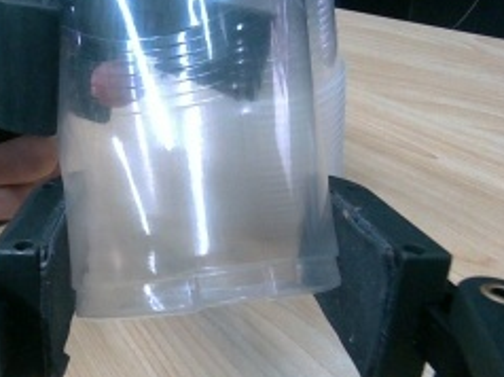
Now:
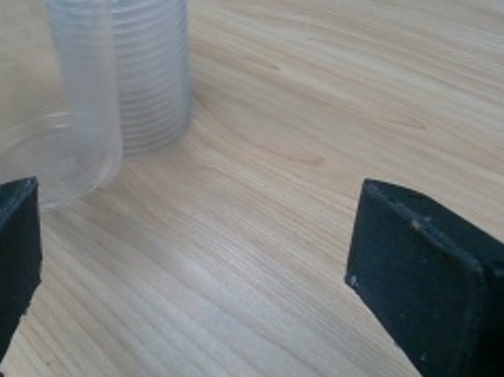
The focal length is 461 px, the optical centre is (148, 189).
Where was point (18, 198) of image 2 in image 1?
on the gripper
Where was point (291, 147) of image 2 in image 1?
[453, 243]
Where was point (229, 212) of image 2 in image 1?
hidden
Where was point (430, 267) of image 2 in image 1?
on the gripper
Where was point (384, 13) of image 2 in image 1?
out of view
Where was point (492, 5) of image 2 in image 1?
out of view
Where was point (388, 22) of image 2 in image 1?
out of view
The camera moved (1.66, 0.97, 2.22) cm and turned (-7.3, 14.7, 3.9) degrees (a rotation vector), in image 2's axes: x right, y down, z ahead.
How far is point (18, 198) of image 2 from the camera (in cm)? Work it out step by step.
Same point in image 1: it moves with the camera, so can't triangulate
Estimated depth ~ 8.8 cm
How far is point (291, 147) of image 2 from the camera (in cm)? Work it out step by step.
Same point in image 1: (453, 243)
Lens distortion: small
Without the rotation = (453, 243) rotated by (7.3, -14.7, -3.9) degrees = (305, 166)
Disparity in y = 166 - 147 = 19 px
Pixels from centre = 166 - 189 = -23 px
Depth = (focal length * move down - pixels from centre * move ahead) / disparity = (461 * 0.97 - (-23) * 2.22) / 19 = (447.17 - (-51.06)) / 19 = 498.23 / 19 = 26.2 cm
